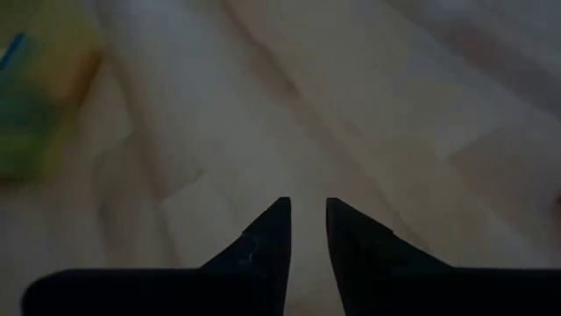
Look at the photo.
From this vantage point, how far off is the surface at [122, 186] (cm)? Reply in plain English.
Depth: 22.7 cm.
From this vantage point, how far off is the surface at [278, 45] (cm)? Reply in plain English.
Depth: 25.6 cm.
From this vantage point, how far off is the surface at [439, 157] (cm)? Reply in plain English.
Depth: 17.8 cm.
